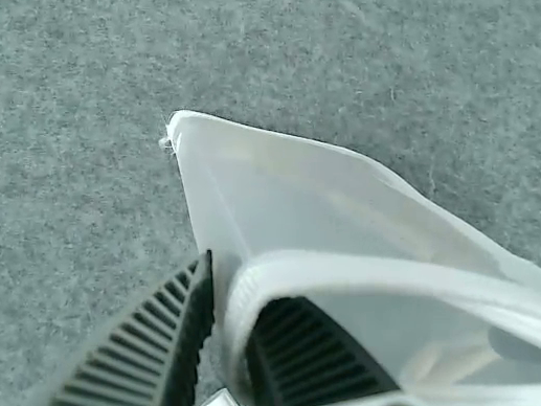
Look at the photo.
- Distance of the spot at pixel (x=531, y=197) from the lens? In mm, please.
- The camera is 297 millimeters from the spot at pixel (x=531, y=197).
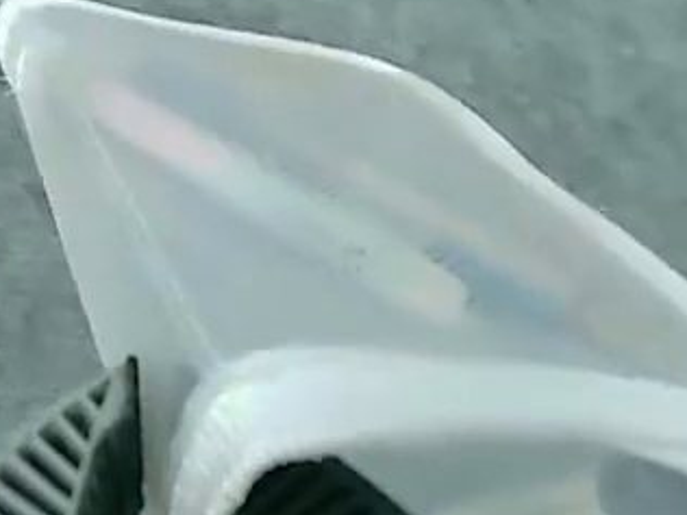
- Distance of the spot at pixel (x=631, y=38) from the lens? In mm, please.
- The camera is 315 millimeters from the spot at pixel (x=631, y=38).
